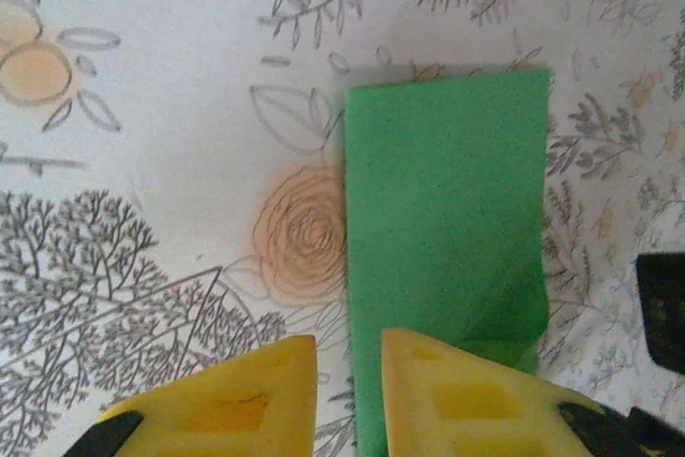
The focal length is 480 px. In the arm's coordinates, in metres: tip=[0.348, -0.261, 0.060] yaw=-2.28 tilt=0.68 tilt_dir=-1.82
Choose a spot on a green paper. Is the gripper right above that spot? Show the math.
Green paper: at (445, 155)
Going straight down, the gripper lands at: (254, 285)
Gap right in the image ~ 0.067 m
Gap up in the image ~ 0.029 m
Image right, in the arm's axes = (cos(yaw), sin(yaw)) = (cos(-2.28), sin(-2.28)) = (-0.651, -0.759)
Image up, in the arm's axes = (-sin(yaw), cos(yaw)) = (0.759, -0.651)
Move = gap right * image right + gap up * image up = 0.067 * (-0.651, -0.759) + 0.029 * (0.759, -0.651) = (-0.022, -0.070) m
New position = tip + move = (0.348, -0.261) + (-0.022, -0.070) = (0.326, -0.331) m
Distance to move = sqrt((-0.022)**2 + (-0.070)**2) = 0.073 m
Lined up (within 0.02 m)? 0.073 >= 0.02, so no
